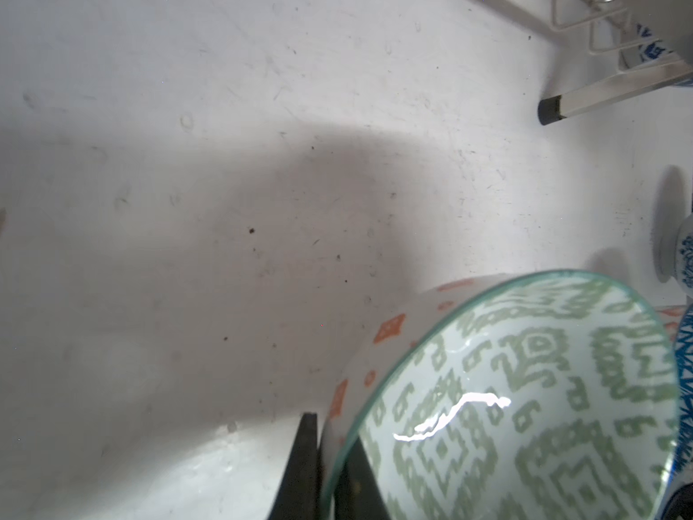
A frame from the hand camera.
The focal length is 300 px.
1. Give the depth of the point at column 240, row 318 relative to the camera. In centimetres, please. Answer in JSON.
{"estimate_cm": 10.8}
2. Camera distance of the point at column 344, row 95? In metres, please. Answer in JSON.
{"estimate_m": 0.124}
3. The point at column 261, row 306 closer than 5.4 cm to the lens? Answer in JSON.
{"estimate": false}
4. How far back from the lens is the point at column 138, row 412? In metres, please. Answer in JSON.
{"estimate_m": 0.093}
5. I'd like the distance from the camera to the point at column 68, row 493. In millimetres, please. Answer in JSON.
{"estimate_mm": 84}
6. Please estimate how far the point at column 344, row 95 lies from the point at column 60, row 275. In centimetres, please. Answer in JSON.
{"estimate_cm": 11.3}
